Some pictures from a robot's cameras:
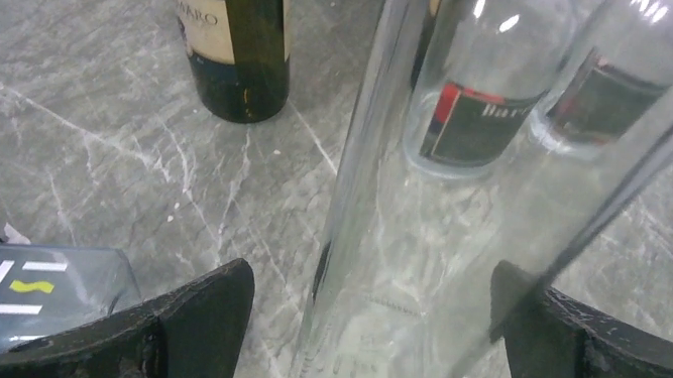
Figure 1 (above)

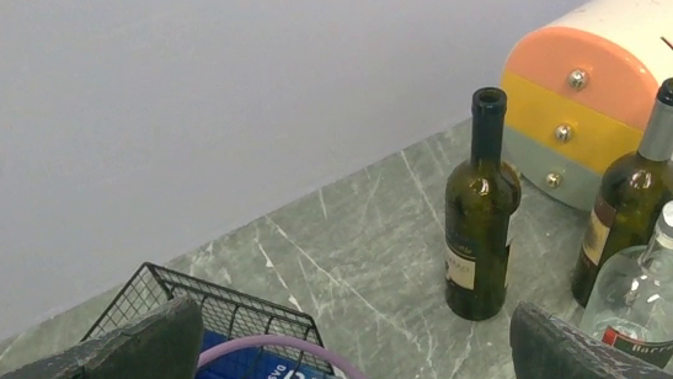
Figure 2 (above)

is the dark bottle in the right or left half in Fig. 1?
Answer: left
